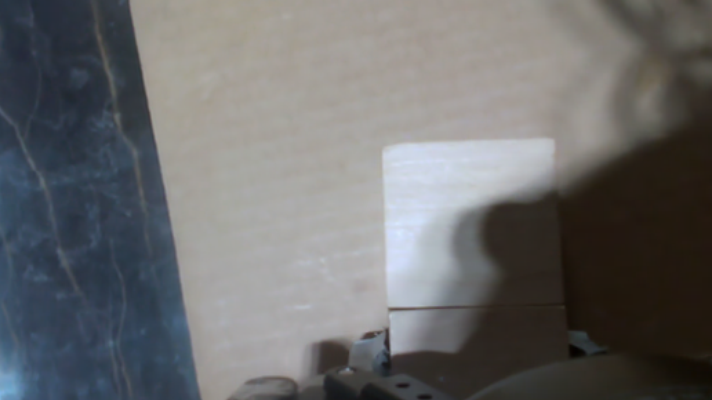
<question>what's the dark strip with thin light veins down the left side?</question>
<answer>It's a dark marble-look surface.</answer>
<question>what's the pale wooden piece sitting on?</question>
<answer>On tan cardboard</answer>
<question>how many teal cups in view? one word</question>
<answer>Zero</answer>
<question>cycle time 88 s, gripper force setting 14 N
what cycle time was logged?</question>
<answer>The cycle time was 88 s.</answer>
<question>camera to the spot at pixel x=327, y=192 distance pls
Answer in inches. Leave out the unit.</question>
<answer>9.2</answer>
<question>What's the depth to the tan cardboard at pixel x=280, y=122 in inches? Leave out the unit.</question>
<answer>9.4</answer>
